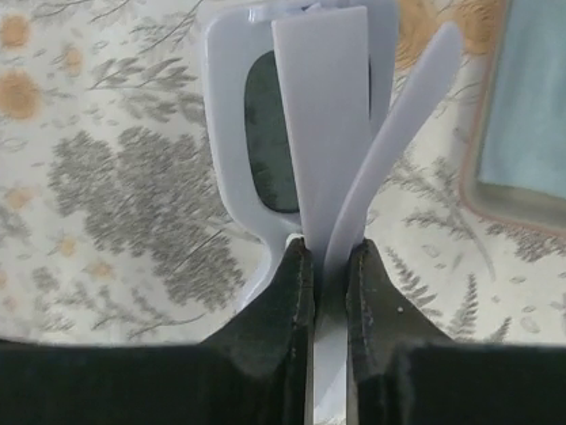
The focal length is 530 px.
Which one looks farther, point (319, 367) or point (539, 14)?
point (539, 14)

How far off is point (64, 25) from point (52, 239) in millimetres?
135

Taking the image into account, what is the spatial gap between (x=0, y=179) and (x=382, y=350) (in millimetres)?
355

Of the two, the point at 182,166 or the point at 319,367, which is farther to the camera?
the point at 182,166

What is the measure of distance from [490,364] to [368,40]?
10.1 cm

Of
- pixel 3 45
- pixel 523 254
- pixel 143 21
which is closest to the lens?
pixel 523 254

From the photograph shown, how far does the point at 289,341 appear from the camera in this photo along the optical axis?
0.264 feet

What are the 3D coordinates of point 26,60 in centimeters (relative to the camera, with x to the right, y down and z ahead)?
(-15.6, -9.3, 33.5)

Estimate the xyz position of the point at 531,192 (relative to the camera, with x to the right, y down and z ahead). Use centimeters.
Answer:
(11.5, -0.9, 23.6)

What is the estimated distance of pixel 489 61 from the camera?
23.1 cm

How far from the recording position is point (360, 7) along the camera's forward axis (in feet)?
0.382

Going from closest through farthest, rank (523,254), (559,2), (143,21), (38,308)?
(559,2) → (523,254) → (143,21) → (38,308)

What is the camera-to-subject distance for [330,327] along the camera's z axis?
14.4 cm

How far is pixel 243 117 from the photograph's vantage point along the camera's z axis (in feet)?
0.407

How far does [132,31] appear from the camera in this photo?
0.301 meters

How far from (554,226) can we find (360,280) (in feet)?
0.553

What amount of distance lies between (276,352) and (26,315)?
0.360 m

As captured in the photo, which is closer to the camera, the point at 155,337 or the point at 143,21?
the point at 143,21

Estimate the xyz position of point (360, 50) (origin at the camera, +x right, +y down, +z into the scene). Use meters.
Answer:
(0.018, -0.037, 0.118)

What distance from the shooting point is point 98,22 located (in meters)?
0.308

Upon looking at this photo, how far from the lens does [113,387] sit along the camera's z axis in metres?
0.034

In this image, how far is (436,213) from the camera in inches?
10.12
